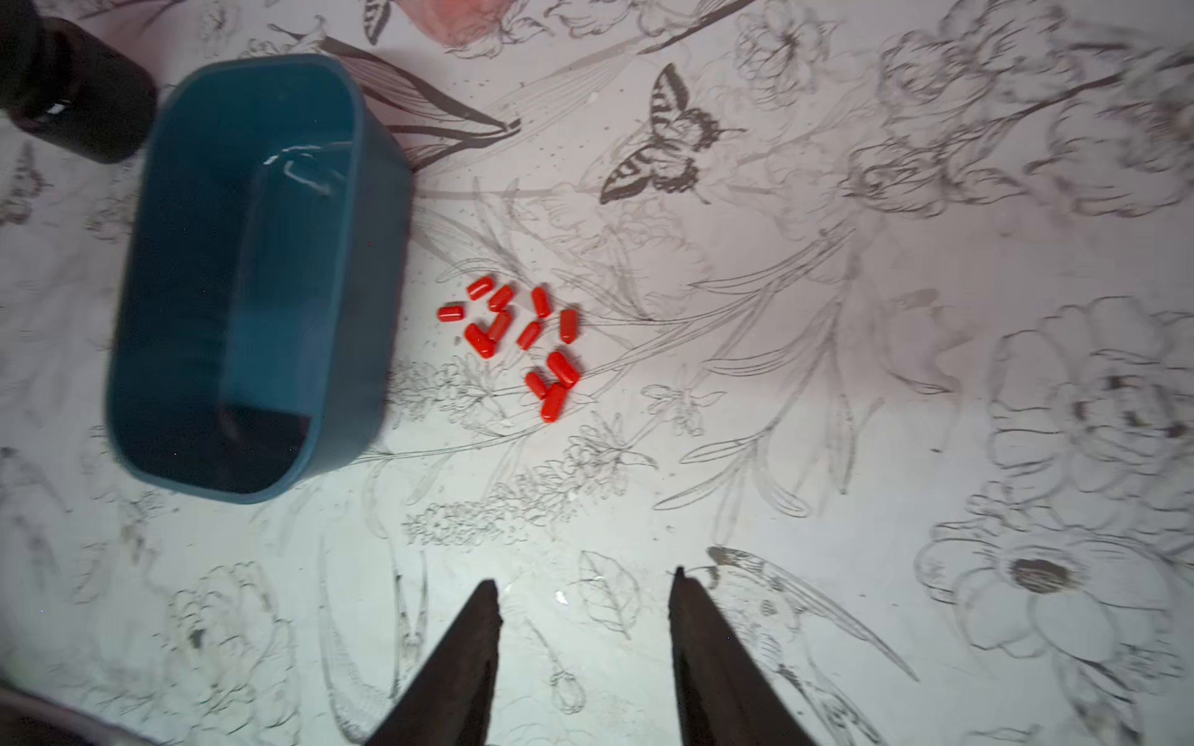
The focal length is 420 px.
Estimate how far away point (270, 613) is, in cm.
29.6
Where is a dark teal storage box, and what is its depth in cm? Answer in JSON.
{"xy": [267, 250], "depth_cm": 32.4}
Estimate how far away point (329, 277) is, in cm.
30.9
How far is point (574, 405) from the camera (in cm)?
26.0
